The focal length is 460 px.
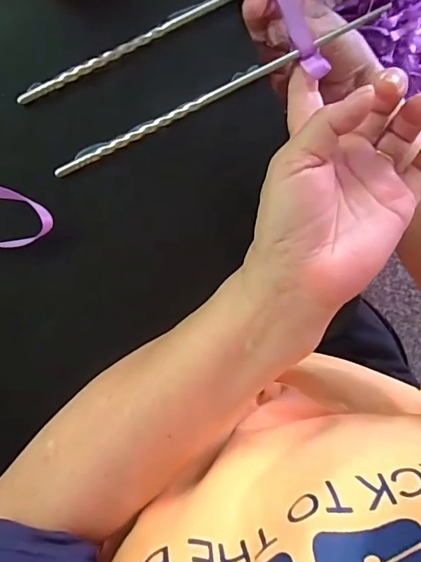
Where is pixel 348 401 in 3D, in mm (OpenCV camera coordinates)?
(120, 104, 409)

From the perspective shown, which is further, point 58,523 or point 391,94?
point 58,523

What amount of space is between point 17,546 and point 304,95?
0.966 feet

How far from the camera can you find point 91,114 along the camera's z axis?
0.29 m

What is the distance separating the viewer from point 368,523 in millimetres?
228

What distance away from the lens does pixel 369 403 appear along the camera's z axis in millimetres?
410

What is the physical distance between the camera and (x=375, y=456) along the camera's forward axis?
263mm

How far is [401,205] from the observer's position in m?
0.25

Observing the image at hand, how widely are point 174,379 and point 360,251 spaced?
12.1 centimetres

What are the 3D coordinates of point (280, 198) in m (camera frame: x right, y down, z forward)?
(0.036, -0.043, 0.234)

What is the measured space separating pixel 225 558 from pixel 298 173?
196mm

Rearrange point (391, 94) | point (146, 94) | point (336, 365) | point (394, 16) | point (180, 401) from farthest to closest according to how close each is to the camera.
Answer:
point (394, 16) → point (336, 365) → point (146, 94) → point (180, 401) → point (391, 94)

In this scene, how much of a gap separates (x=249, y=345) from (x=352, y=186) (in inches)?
4.08

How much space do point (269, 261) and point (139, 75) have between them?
0.493 ft

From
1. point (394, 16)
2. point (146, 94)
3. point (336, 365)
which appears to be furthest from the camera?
point (394, 16)

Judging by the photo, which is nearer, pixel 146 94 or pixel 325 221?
pixel 325 221

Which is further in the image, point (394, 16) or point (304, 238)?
point (394, 16)

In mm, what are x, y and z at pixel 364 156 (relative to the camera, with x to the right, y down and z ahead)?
(88, -71, 256)

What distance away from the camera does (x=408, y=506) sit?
22.8 cm

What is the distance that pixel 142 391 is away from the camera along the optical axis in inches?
10.29

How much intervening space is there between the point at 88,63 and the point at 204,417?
222 millimetres

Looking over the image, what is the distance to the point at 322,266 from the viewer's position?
0.24 m

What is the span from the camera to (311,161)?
22.8 cm
